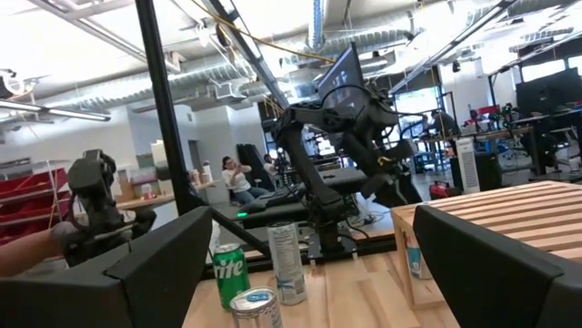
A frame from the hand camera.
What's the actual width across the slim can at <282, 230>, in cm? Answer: Approximately 5.3 centimeters
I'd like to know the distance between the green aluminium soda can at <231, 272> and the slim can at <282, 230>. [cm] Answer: Approximately 13.4 centimeters
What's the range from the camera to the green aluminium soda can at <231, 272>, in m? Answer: Approximately 0.585 meters
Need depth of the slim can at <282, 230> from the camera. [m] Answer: Approximately 0.568 meters
